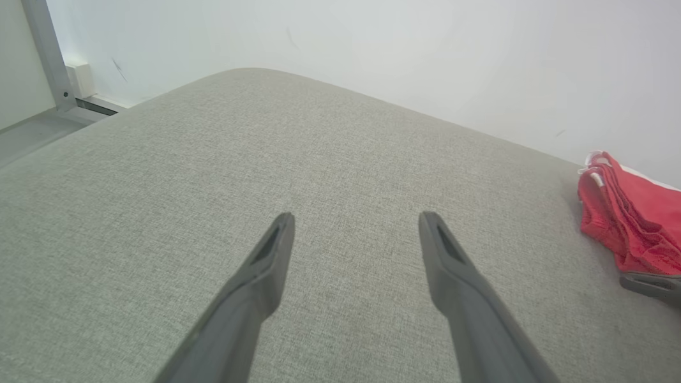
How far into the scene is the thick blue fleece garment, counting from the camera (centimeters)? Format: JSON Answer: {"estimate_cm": null}
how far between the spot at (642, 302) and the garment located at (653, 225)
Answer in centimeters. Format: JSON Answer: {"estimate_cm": 6.4}
